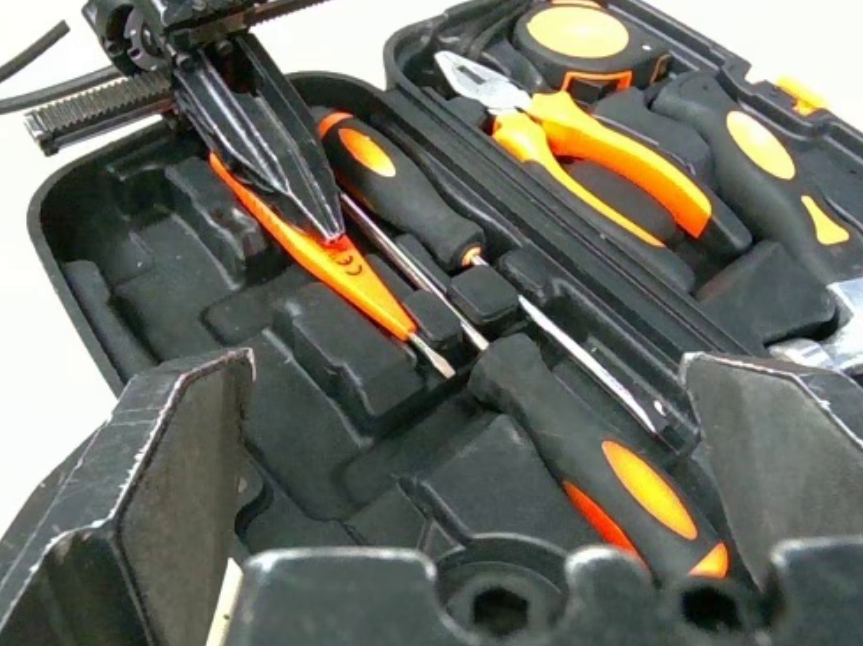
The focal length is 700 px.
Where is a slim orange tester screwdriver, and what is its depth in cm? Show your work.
Position in the image: (353, 285)
Opposite edges: (321, 279), (351, 241)
Size in pixels = sqrt((351 - 321)^2 + (279 - 241)^2) = 48 px
Actual size ≈ 1.6 cm
Depth = focal length * actual size / size in pixels = 700 * 1.6 / 48 = 23.3 cm
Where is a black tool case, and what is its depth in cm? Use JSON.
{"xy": [133, 309], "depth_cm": 22.2}
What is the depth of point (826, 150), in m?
0.284
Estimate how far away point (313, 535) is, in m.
0.183
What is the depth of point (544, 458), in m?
0.195
